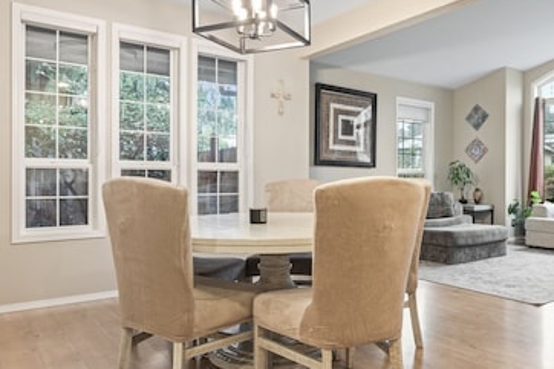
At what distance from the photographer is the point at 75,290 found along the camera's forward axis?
3.90m

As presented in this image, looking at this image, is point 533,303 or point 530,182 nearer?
point 533,303

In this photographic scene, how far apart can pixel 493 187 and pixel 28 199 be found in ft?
21.0

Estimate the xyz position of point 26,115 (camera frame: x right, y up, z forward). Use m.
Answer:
(-1.88, 0.52, 3.81)

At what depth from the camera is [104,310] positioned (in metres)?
3.63

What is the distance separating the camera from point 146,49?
14.2 ft

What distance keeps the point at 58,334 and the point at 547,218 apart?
606 centimetres

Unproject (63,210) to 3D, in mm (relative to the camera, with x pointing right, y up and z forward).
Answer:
(-1694, -216, 3985)

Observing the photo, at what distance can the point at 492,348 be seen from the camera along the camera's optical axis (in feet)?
8.39

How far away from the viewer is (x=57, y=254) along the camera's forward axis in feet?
12.6

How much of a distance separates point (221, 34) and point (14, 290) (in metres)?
2.77

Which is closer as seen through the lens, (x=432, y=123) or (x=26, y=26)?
(x=26, y=26)

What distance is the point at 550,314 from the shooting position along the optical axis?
10.4 ft

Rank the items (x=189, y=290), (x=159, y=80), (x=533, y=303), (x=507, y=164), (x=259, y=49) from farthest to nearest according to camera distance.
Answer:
(x=507, y=164) → (x=159, y=80) → (x=533, y=303) → (x=259, y=49) → (x=189, y=290)

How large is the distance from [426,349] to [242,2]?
2133mm

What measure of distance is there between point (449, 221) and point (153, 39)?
404 centimetres

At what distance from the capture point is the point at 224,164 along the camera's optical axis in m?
4.67

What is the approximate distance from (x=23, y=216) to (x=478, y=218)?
20.3ft

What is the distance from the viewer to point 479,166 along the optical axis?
7467 millimetres

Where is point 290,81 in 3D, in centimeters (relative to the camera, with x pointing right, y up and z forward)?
(16, 109, 502)

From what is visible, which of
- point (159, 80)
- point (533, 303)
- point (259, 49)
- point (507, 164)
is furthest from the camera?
point (507, 164)

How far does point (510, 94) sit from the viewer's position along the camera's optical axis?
23.5 feet

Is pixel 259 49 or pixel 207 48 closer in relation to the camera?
pixel 259 49
